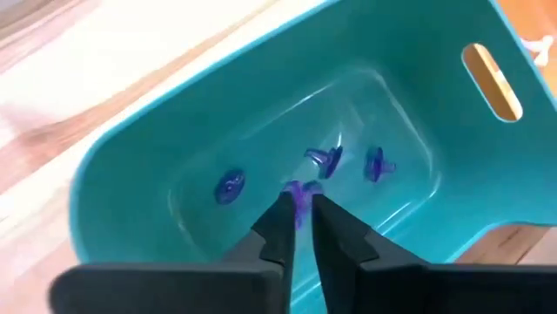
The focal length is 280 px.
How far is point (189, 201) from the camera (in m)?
0.171
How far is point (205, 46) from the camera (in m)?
0.181
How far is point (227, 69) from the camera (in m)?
0.110
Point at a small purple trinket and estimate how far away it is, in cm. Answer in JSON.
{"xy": [229, 187], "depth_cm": 17.6}
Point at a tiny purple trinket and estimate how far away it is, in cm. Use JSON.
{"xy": [378, 166], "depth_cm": 19.4}
